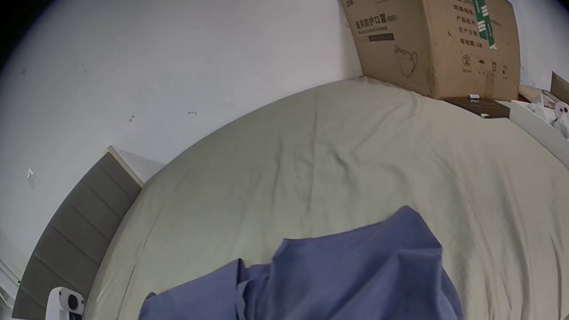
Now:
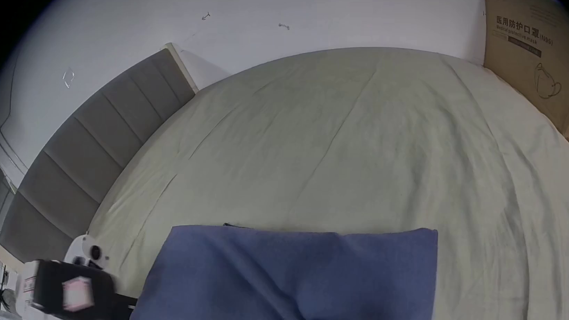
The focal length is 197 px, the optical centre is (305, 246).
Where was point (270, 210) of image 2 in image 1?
[178, 271]
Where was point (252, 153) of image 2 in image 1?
[172, 240]
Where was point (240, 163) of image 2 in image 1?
[167, 248]
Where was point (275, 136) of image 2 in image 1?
[182, 225]
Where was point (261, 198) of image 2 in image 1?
[175, 266]
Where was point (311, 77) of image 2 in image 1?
[209, 164]
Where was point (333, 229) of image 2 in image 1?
[200, 271]
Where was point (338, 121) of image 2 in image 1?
[212, 203]
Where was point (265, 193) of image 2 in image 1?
[177, 262]
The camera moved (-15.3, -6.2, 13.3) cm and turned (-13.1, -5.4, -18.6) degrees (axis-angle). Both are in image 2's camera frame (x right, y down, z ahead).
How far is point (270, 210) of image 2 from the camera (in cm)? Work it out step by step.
Match in image 1: (178, 271)
Lens distortion: too large to triangulate
Estimated depth: about 18.1 cm
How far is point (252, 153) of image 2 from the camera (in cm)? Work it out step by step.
Match in image 1: (172, 240)
Lens distortion: too large to triangulate
Estimated depth: about 23.6 cm
